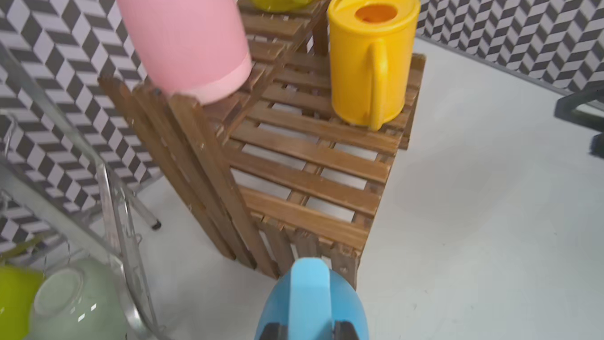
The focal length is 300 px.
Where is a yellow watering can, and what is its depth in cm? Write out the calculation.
Location: (372, 12)
Edges: (330, 47), (410, 60)
Apparent span = sqrt((410 - 330)^2 + (60 - 47)^2) = 81 px
Actual span: about 8.1 cm
Distance from the camera = focal length * actual span / apparent span = 300 * 8.1 / 81 = 30.0 cm
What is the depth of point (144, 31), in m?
0.198
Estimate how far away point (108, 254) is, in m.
0.264
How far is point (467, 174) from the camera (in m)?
0.483
